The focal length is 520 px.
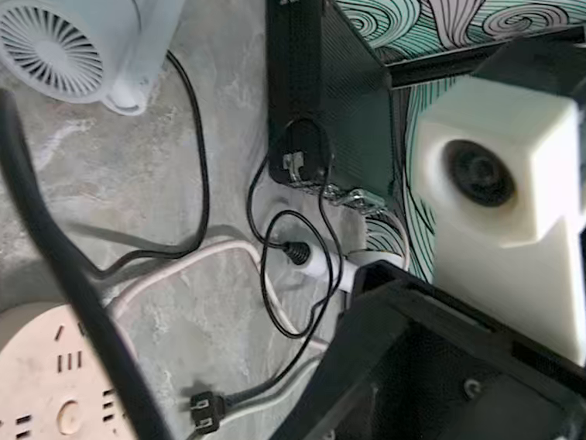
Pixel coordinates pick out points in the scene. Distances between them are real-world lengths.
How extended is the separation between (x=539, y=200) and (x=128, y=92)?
25.9 cm

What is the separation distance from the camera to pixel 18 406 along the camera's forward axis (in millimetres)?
242

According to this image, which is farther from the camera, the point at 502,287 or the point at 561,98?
the point at 502,287

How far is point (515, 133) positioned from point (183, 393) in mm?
339

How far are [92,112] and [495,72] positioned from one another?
266 mm

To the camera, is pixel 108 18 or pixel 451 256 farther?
pixel 108 18

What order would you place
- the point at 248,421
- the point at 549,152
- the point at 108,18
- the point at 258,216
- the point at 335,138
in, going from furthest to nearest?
the point at 335,138
the point at 258,216
the point at 248,421
the point at 108,18
the point at 549,152

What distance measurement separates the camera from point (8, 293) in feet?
0.888

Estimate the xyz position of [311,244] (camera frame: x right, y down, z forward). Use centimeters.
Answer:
(1.9, 2.4, 56.8)

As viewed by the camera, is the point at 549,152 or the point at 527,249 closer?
the point at 549,152

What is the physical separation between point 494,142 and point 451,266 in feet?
0.184

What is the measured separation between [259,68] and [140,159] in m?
0.213

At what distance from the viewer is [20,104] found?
279 mm

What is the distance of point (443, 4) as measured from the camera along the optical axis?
696mm

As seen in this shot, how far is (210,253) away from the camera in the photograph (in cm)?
41.5

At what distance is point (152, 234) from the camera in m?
0.374

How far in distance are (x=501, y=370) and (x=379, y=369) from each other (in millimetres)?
35

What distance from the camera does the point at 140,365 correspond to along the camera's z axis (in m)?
0.358

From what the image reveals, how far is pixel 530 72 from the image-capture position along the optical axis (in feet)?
0.430

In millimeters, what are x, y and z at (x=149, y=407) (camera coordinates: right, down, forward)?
(-23, 27, 83)

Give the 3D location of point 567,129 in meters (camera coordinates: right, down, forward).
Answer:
(0.062, -0.019, 0.119)

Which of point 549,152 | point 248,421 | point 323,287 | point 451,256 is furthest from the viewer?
point 323,287

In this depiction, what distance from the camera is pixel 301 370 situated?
22.83 inches
